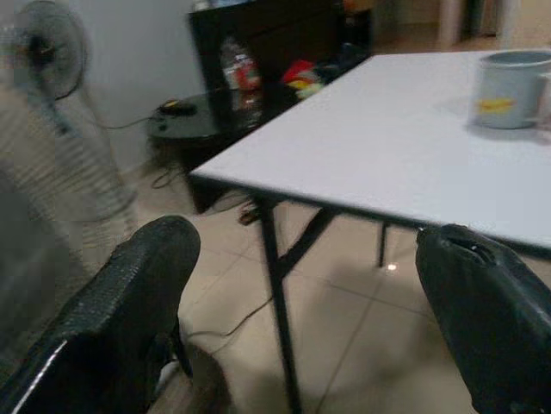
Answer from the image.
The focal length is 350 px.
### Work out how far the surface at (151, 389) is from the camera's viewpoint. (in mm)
Depth: 71 millimetres.

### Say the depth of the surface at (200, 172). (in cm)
Somewhere near 46.2 centimetres.

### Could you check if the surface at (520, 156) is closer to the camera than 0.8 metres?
yes

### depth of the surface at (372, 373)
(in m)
About 0.845 metres.

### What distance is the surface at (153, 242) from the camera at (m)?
Looks like 0.078 metres.

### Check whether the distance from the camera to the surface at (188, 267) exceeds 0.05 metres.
yes

